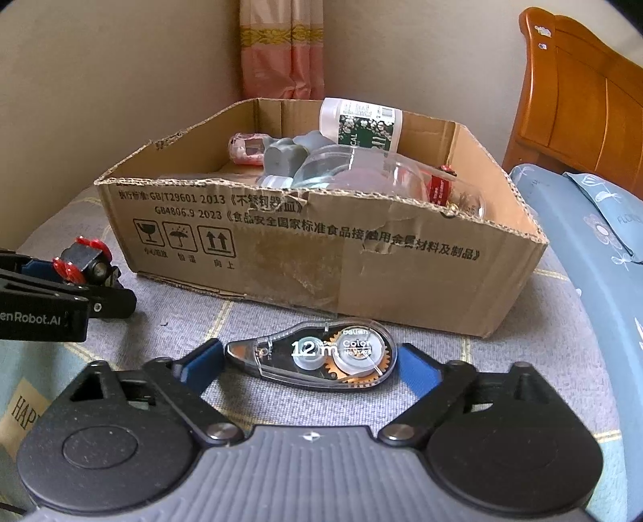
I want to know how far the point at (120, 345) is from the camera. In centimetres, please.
15.3 cm
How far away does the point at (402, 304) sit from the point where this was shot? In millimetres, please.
151 mm
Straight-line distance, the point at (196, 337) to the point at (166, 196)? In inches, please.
3.2 in
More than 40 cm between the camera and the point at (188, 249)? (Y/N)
N
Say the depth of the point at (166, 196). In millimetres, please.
137 mm
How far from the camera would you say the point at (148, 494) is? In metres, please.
0.034 m
